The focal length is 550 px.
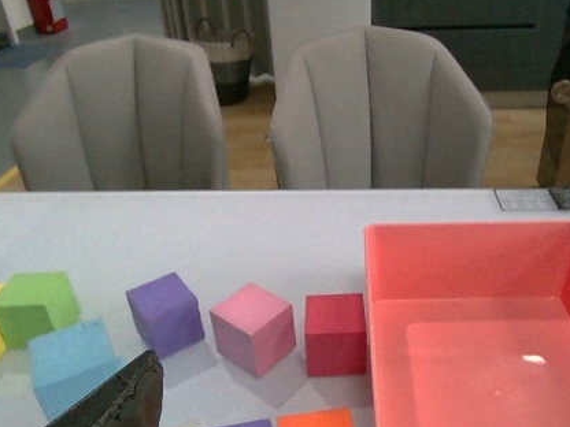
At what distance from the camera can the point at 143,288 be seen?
612 millimetres

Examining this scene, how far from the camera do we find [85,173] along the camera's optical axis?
131.3 centimetres

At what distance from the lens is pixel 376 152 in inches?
46.26

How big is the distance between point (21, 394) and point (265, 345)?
0.838 ft

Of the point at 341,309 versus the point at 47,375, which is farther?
the point at 341,309

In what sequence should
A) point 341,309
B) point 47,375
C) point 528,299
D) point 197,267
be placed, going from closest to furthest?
point 47,375
point 341,309
point 528,299
point 197,267

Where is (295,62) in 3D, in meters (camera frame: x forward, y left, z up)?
(1.111, -0.023, 0.300)

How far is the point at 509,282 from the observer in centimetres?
61.7

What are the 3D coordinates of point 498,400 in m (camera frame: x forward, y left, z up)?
(0.499, -0.206, -0.181)

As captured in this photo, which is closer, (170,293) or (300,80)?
(170,293)

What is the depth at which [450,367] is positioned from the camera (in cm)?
54.3

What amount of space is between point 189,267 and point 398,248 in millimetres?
296

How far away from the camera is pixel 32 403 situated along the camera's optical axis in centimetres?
56.1

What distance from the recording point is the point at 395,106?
113.1cm

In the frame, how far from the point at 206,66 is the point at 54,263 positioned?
55.6cm

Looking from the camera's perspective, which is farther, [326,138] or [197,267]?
[326,138]

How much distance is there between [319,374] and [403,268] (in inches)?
6.29

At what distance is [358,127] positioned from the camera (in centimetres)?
115.7

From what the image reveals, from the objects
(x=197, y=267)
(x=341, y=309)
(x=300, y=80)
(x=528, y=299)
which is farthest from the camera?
(x=300, y=80)

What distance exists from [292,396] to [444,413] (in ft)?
0.494

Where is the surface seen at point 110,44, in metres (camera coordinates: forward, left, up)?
(1.228, 0.368, 0.358)

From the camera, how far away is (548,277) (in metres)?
0.609

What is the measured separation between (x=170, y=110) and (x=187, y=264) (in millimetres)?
535
